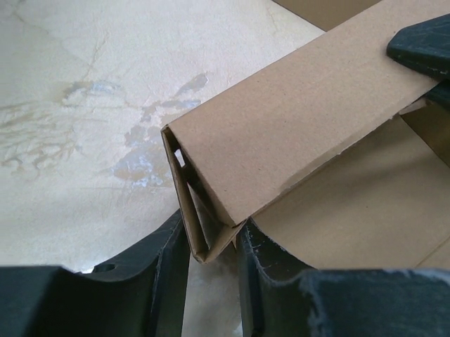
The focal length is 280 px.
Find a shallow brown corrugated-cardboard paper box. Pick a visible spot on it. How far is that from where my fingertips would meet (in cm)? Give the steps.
Where the fingertips would meet: pixel (214, 216), depth ≈ 14.8 cm
Shallow brown corrugated-cardboard paper box: pixel (256, 140), depth ≈ 10.1 cm
Ahead = object depth − fingertip depth = 10.1 − 14.8 = -4.7 cm
Right of the fingertips ≈ 1.8 cm
Down from the fingertips ≈ -3.6 cm
Total distance = √(ahead² + right² + down²) = √((-4.7)² + 1.8² + (-3.6)²) = 6.2 cm
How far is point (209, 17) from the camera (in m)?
0.272
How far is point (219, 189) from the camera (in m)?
0.098
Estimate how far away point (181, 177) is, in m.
0.110
